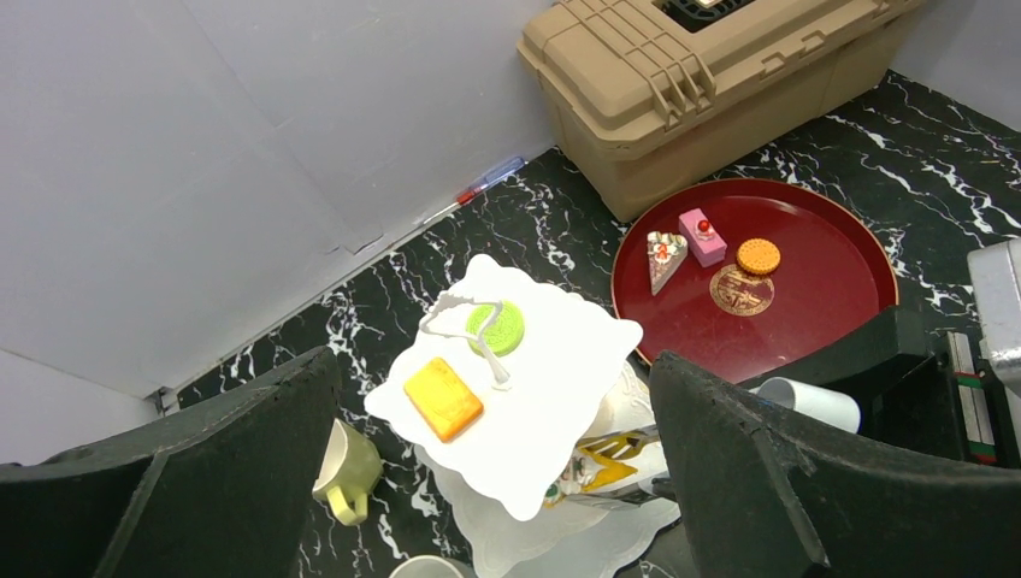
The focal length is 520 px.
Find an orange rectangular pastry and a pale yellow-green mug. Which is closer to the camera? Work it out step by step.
Orange rectangular pastry: pixel (444, 400), depth ≈ 35.8 cm
Pale yellow-green mug: pixel (352, 466), depth ≈ 53.8 cm
Comparison: 35.8 < 53.8
Answer: orange rectangular pastry
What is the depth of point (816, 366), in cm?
21.6
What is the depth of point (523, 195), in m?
0.777
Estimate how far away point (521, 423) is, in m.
0.342
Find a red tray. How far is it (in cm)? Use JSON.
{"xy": [778, 316], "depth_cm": 59.0}
